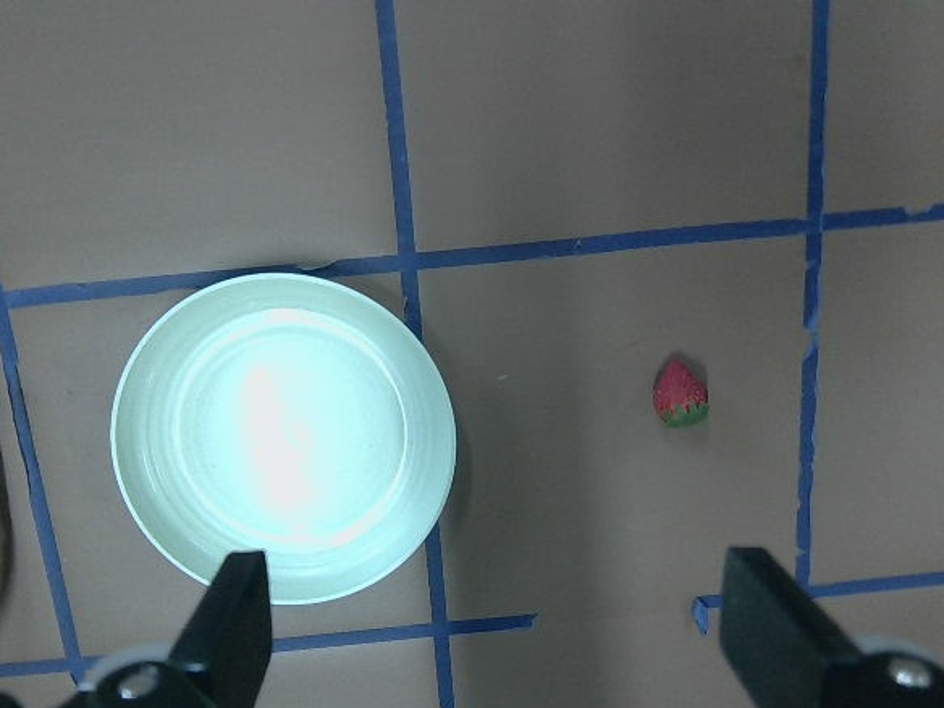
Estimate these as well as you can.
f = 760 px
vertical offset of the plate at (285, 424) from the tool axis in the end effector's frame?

Shift 45 millimetres down.

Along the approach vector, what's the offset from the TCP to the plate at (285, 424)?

Around 290 millimetres forward.

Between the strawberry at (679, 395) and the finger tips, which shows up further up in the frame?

In the frame, the strawberry at (679, 395) appears further up.

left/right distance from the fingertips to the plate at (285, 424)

About 111 millimetres left, I think.

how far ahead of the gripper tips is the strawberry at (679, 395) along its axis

Roughly 286 millimetres ahead of the tips.

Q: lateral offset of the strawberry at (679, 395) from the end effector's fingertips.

I'd say 122 millimetres right.

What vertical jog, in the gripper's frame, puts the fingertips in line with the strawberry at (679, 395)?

You'd move 25 millimetres down.

